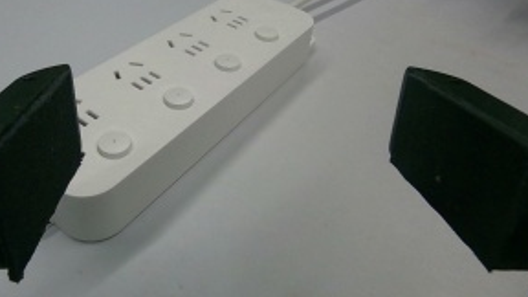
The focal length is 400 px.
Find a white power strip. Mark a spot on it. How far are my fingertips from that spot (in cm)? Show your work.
Where the fingertips would meet: at (242, 113), depth ≈ 11.2 cm
White power strip: at (171, 94), depth ≈ 19.9 cm
Ahead = object depth - fingertip depth = 19.9 - 11.2 = 8.7 cm
Right of the fingertips ≈ -2.8 cm
Down from the fingertips ≈ -0.8 cm
Distance = √(ahead² + right² + down²) = √(8.7² + (-2.8)² + (-0.8)²) = 9.2 cm
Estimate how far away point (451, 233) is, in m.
0.183
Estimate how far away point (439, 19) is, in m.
0.351
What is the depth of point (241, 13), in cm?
27.3
